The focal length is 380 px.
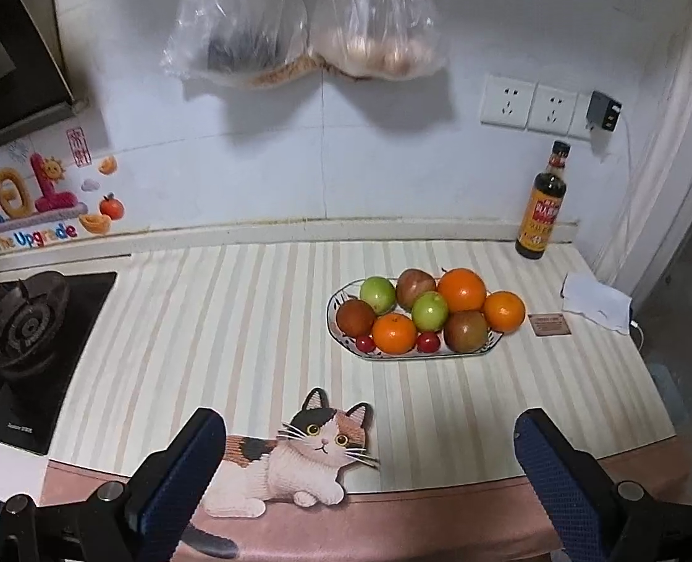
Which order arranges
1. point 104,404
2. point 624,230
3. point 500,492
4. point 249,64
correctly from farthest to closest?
point 624,230, point 104,404, point 249,64, point 500,492

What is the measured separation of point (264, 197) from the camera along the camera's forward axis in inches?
26.48

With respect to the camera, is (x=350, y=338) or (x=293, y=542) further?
(x=350, y=338)

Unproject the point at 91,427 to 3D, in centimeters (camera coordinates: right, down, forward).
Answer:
(-38.0, 20.6, 43.7)

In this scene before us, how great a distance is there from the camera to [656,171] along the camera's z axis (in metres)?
0.48

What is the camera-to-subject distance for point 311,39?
0.43m

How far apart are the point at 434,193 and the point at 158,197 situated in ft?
1.71

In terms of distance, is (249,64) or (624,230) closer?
(249,64)

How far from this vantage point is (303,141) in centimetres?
59.7

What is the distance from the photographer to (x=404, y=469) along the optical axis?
0.41 metres

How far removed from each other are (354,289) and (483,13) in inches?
19.08

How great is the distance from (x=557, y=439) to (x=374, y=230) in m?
0.65

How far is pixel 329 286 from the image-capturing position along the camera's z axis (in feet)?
2.10

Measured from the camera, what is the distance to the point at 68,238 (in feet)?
2.28

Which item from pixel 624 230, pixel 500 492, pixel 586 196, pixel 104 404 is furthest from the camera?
pixel 586 196

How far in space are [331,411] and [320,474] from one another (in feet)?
0.29

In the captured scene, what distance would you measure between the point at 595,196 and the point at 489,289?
0.34m

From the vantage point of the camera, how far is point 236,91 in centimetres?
52.6

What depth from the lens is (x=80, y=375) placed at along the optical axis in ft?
1.64

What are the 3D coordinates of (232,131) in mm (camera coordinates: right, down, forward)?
(-189, -248, 575)

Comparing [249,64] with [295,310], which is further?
[295,310]

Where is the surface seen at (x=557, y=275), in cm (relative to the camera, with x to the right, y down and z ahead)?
(41.3, -1.6, 66.2)

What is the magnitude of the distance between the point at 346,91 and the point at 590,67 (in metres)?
0.43
